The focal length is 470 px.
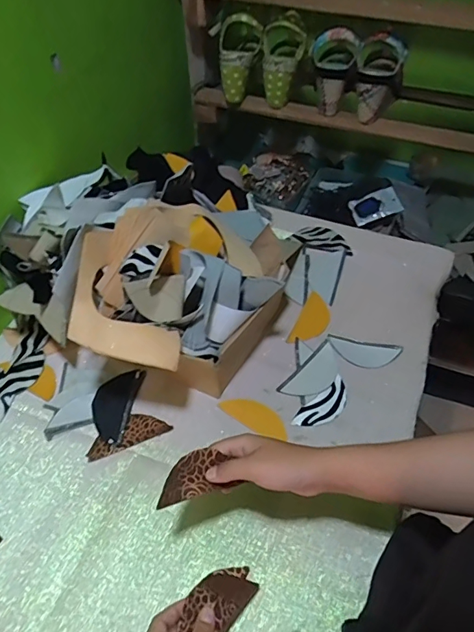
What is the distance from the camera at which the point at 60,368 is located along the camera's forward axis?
66.4 cm

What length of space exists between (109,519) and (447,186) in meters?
0.929

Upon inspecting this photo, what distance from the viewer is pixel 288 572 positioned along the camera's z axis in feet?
1.689

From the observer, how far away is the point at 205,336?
0.571 m

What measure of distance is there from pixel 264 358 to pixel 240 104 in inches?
20.06

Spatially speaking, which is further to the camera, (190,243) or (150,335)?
(190,243)

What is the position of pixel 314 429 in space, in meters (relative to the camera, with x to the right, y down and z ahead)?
(0.101, 0.149, 0.617)

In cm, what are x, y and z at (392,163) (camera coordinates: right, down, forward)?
(39.6, -38.9, 119.5)

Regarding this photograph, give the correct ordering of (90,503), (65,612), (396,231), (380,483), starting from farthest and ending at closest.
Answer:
1. (396,231)
2. (90,503)
3. (65,612)
4. (380,483)

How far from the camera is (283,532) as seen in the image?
540mm

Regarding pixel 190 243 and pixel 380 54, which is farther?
pixel 380 54

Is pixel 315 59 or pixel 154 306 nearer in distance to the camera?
pixel 154 306

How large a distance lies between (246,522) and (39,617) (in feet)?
0.765

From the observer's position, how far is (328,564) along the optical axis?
20.44 inches

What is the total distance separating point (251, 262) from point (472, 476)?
34.2 centimetres

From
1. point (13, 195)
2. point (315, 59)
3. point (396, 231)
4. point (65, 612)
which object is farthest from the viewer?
point (396, 231)

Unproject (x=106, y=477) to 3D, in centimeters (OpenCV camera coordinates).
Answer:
(-16.1, 19.9, 57.9)

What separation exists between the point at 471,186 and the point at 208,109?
60.7 cm

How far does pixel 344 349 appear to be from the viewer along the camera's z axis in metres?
0.696

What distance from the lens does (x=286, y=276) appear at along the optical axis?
0.642 m

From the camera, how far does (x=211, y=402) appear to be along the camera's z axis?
2.110ft

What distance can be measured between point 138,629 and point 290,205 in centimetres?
81.3

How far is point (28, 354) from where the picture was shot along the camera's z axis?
67.2 centimetres
